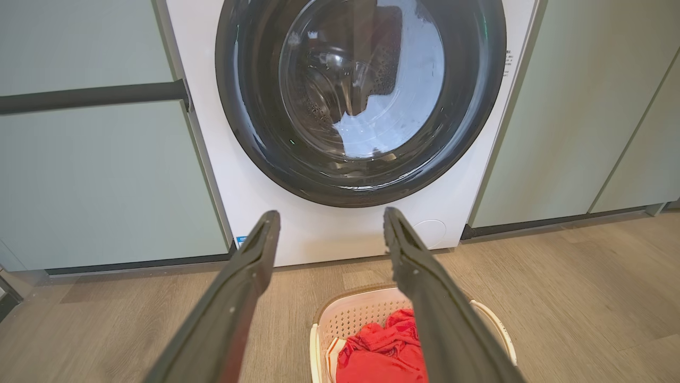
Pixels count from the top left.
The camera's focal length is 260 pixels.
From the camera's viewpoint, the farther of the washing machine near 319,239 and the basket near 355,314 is the washing machine.
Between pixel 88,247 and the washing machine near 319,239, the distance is 0.55 m.
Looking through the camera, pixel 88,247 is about 0.59 m away.
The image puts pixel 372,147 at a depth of 0.54 m.
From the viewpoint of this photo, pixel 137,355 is 0.53 m away.
